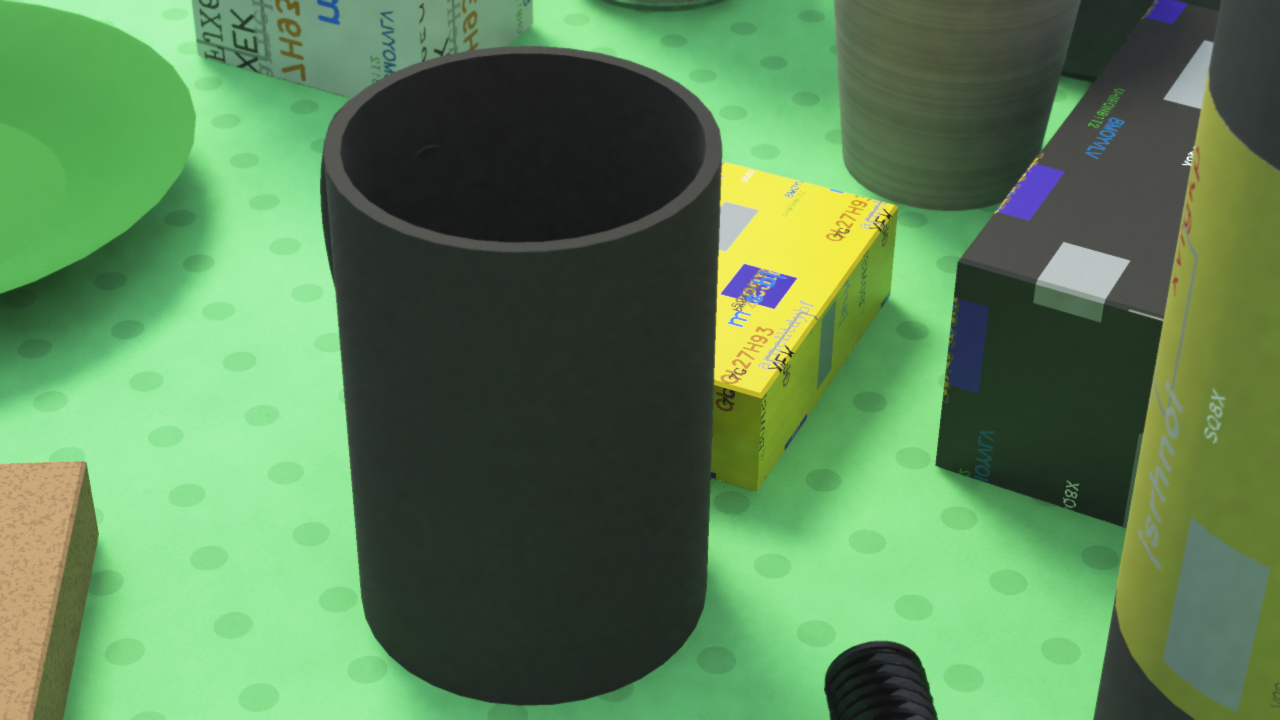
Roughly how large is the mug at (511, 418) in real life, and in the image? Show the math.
Actual span ≈ 13.1 cm
Endpoints: (502, 703), (525, 46)
Span in the image = √((525 - 502)² + (703 - 46)²) = 657 px
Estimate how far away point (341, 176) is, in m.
0.415
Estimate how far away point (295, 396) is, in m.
0.542
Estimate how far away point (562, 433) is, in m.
0.420
